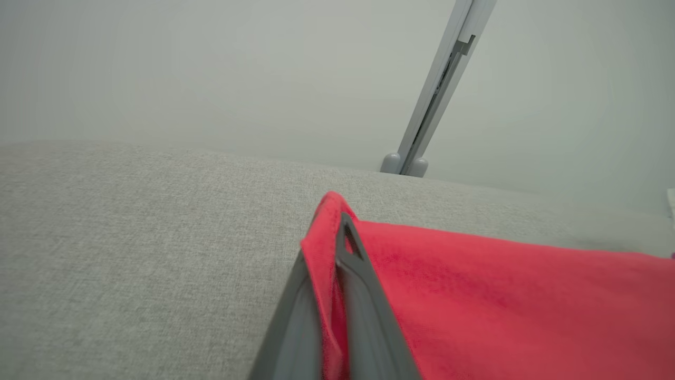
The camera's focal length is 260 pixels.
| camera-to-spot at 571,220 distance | 303mm |
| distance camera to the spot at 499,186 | 705mm |
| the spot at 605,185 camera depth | 717mm |
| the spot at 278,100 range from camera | 538mm |
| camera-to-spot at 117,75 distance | 485mm |
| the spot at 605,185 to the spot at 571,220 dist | 648mm |
